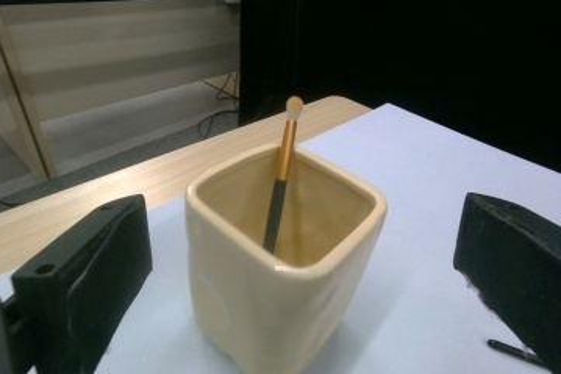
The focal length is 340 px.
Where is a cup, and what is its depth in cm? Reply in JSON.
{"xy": [271, 299], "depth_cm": 14.2}
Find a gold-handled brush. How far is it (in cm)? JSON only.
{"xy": [296, 104], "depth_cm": 19.6}
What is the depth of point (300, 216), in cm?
22.1
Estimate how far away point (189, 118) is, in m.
1.814
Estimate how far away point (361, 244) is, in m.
0.154
